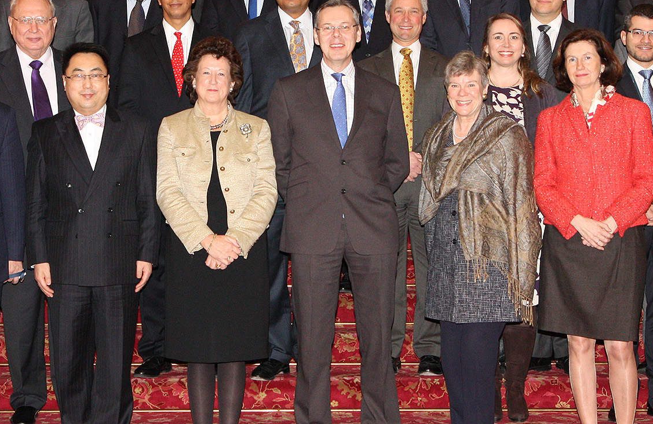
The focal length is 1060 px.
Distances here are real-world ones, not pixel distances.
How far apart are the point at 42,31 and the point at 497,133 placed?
214cm

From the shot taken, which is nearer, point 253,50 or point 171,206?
point 171,206

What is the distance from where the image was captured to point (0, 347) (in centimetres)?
527

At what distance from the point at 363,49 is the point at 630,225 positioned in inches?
68.2

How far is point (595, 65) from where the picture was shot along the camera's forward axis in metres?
4.32

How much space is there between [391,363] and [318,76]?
1.25 m

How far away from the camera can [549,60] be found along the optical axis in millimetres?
5036

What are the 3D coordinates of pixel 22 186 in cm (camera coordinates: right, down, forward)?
(-128, -11, 441)

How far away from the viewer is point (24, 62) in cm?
489

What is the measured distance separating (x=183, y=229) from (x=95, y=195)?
395mm

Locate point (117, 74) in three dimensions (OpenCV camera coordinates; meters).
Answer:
(-1.08, -0.71, 5.39)

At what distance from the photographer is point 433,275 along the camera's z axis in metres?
4.40

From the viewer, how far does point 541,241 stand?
4.44 meters

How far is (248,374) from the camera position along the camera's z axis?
4996mm

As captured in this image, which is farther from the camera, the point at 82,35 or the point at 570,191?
the point at 82,35

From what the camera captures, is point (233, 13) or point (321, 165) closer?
point (321, 165)

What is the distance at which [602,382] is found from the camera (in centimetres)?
505

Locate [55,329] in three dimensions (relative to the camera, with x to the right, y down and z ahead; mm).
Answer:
(-1113, 484, 4324)

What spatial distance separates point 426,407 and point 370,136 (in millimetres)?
1381

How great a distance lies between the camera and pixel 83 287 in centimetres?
432

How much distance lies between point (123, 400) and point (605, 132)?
2255 mm
